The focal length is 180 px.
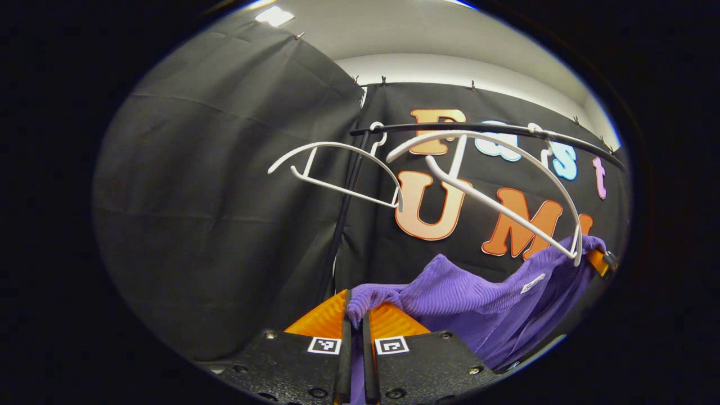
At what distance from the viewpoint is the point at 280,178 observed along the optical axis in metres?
0.598

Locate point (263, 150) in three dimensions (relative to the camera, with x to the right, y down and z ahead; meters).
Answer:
(-0.325, -0.211, 0.522)

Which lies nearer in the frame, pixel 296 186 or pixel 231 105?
pixel 231 105

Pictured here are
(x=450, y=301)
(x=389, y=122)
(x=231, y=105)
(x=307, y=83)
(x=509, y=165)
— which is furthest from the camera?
(x=389, y=122)

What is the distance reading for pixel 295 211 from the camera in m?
0.662

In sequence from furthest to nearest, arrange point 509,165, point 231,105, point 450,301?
point 509,165
point 231,105
point 450,301

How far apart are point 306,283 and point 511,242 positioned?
876 mm

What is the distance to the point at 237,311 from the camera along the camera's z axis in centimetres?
42.3

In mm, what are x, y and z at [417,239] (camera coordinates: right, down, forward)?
(236, 159, 697)

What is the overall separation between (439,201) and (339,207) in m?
0.465

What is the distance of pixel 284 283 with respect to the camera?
2.018 feet

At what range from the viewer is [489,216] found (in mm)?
552

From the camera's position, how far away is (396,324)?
0.086 metres

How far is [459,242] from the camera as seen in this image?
602 mm

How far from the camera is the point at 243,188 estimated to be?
0.483m

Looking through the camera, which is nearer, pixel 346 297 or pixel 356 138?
pixel 346 297

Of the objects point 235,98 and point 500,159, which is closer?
point 235,98

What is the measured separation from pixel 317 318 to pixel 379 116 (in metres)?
1.014

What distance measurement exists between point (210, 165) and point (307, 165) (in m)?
0.363

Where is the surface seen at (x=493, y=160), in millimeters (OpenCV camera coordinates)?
(546, -206, 561)

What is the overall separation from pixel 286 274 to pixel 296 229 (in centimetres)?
21.5

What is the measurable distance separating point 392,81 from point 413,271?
4.108 ft

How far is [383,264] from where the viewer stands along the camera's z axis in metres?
0.755
